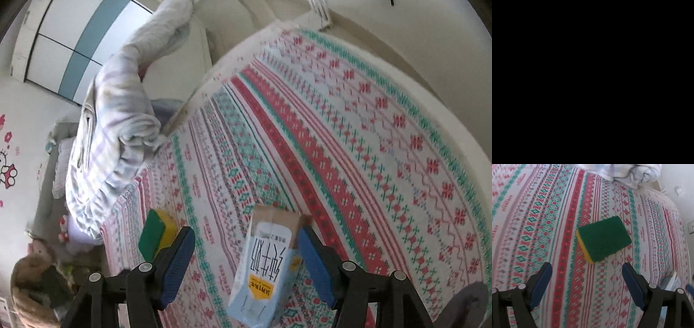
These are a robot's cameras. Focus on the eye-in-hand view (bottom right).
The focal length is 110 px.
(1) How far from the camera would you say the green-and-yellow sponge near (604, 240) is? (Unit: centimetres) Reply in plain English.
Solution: Seen from the camera, the green-and-yellow sponge near (604, 240) lies at a depth of 16.7 cm.
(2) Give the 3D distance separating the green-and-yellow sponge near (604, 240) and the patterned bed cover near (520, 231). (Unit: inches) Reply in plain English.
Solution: The segment joining the green-and-yellow sponge near (604, 240) and the patterned bed cover near (520, 231) has a length of 5.5 in.
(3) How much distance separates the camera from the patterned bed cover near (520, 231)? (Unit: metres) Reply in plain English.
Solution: The patterned bed cover near (520, 231) has a depth from the camera of 0.151 m.
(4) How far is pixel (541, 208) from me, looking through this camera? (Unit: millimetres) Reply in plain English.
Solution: Seen from the camera, pixel (541, 208) lies at a depth of 175 mm.
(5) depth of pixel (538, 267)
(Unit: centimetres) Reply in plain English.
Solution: Pixel (538, 267) sits 15.0 cm from the camera.
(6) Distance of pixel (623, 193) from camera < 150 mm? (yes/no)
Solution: No.
